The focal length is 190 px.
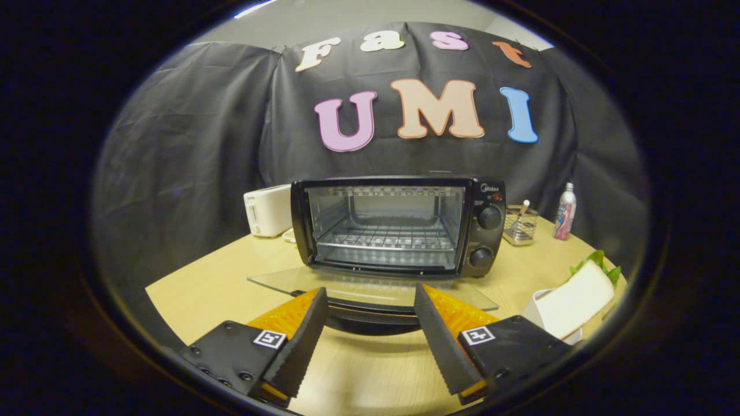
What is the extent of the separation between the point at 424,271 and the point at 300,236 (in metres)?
0.230

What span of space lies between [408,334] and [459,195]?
243mm

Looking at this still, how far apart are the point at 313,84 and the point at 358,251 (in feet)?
3.168

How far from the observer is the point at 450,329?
0.079m

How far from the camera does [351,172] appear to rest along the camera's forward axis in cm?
81.8

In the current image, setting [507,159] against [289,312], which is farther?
[507,159]

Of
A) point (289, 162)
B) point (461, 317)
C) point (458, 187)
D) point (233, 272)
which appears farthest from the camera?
point (289, 162)

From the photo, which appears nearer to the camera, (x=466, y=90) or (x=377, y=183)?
(x=377, y=183)

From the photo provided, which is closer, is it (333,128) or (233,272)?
(233,272)

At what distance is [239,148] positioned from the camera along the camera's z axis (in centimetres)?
69.1

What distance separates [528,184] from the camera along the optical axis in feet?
2.023

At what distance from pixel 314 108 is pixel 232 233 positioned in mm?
789

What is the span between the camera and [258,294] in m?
0.271

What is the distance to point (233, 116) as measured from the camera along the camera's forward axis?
595 millimetres

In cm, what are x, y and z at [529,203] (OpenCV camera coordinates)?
(69.6, -6.5, 63.7)

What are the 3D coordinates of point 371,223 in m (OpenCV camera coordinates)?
(-0.009, 0.023, 0.509)

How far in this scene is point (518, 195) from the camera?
2.121 feet

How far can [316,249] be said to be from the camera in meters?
0.344

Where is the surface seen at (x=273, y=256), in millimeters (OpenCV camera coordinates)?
(-272, 124, 445)

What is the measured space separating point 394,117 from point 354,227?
557 millimetres

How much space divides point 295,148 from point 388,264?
2.665ft

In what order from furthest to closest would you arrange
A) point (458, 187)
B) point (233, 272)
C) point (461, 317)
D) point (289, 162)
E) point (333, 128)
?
1. point (289, 162)
2. point (333, 128)
3. point (233, 272)
4. point (458, 187)
5. point (461, 317)

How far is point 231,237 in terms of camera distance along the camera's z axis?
69.3 cm
